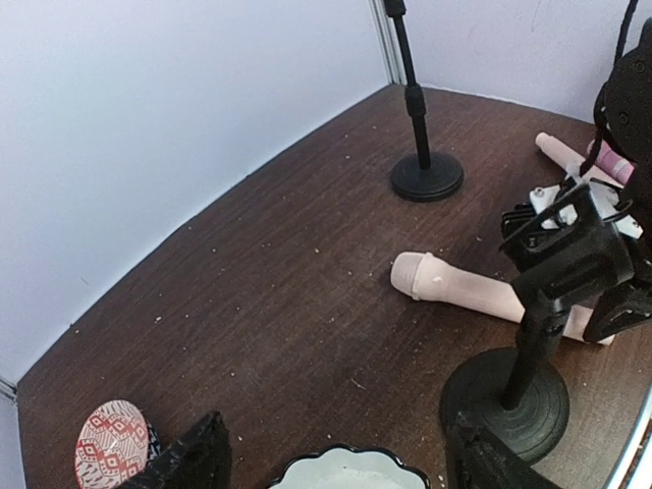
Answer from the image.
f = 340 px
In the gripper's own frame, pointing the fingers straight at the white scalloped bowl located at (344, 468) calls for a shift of 6 millimetres right and 163 millimetres down.
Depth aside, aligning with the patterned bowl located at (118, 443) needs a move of 251 millimetres left and 235 millimetres down.
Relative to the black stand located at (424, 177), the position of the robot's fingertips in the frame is lower.
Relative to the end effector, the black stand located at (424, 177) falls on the right.
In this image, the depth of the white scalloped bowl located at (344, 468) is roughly 235 millimetres.
